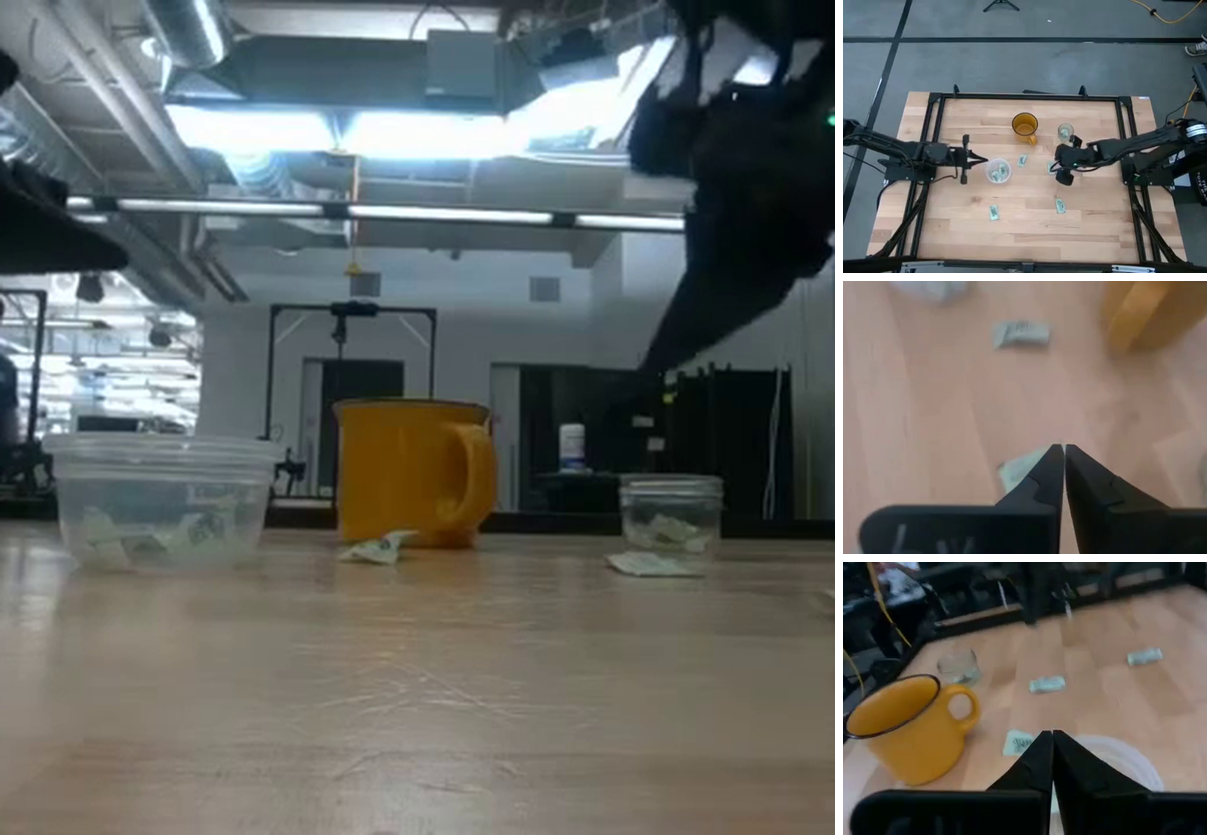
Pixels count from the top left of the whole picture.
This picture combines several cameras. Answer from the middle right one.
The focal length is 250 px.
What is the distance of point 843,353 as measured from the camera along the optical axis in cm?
23.7

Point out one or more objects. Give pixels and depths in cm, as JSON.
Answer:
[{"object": "packet", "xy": [1019, 470], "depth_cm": 20.6}]

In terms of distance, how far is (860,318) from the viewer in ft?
0.817

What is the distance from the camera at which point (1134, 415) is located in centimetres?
22.1

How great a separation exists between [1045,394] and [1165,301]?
11.7 centimetres

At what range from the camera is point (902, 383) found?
8.99 inches

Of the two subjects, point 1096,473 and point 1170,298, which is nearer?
point 1096,473

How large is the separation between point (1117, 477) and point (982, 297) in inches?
9.70

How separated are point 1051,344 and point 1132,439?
0.387 feet

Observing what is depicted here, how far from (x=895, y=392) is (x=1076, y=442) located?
16.7 centimetres

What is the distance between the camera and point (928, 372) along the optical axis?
0.232 m

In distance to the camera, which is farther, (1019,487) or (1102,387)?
(1102,387)

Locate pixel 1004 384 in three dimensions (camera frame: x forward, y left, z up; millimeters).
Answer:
(229, 18, 30)

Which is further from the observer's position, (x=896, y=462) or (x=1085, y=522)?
(x=896, y=462)

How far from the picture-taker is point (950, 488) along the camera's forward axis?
20.2 cm

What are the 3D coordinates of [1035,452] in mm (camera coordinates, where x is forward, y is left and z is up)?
(211, -9, -29)

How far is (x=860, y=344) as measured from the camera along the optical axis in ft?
0.787

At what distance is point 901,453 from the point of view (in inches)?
8.26
